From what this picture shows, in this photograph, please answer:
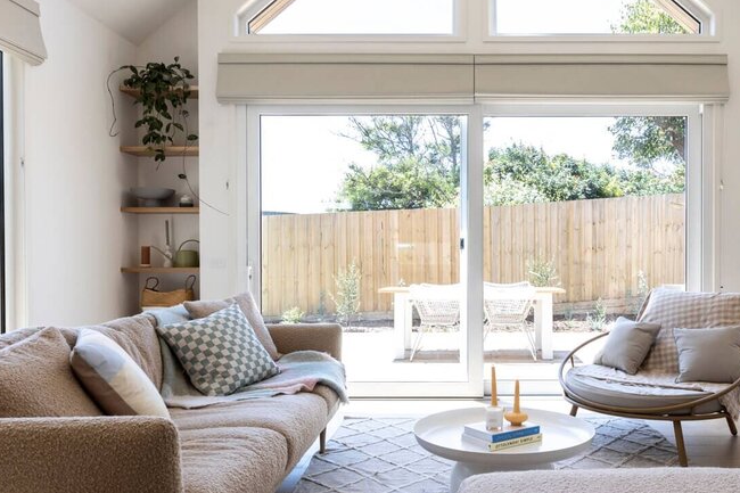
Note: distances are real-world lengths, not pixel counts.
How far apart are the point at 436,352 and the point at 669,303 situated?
1619 millimetres

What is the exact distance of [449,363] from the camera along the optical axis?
4660 mm

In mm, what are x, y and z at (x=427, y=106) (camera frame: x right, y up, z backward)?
(406, 938, -4635)

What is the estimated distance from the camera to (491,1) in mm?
4535

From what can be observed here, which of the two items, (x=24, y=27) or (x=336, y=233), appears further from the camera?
(x=336, y=233)

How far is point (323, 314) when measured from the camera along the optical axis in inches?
190

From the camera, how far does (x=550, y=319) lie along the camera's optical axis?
15.2ft

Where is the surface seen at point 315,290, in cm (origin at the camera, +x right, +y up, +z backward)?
(-35, -31, -483)

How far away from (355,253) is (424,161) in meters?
0.79

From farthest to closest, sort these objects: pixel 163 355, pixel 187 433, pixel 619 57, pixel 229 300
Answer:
pixel 619 57, pixel 229 300, pixel 163 355, pixel 187 433

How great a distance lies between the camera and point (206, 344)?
312 centimetres

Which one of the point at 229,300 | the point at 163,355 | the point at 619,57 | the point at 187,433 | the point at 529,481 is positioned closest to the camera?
the point at 529,481

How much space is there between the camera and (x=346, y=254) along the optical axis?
480 centimetres

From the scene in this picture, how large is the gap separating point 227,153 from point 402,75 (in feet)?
4.17

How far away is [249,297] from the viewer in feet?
12.5

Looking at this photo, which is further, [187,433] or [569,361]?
[569,361]

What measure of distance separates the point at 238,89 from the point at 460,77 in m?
1.44

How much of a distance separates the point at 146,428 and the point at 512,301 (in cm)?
338

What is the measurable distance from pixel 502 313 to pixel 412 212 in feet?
3.07

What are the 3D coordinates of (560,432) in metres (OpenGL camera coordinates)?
(0.73, -0.71, -2.52)

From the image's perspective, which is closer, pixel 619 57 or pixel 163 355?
pixel 163 355

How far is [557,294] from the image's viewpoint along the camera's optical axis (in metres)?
4.62

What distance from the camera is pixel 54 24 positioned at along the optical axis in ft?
13.9
